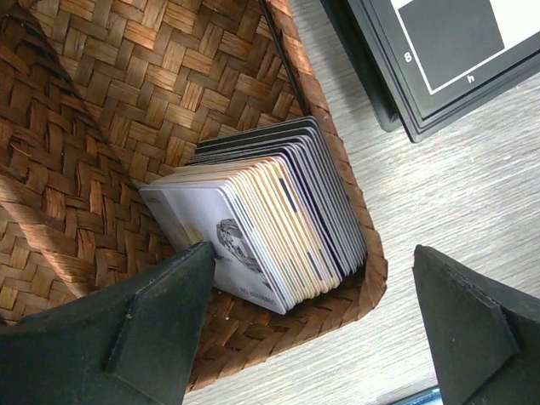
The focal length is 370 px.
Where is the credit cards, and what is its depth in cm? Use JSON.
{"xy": [256, 221], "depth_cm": 12.6}
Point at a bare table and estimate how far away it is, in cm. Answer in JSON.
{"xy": [512, 195], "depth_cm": 21.8}
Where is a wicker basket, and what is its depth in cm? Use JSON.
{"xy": [129, 85], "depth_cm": 16.7}
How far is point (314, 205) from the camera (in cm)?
12.8
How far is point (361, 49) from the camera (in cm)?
16.9
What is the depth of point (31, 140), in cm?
12.1
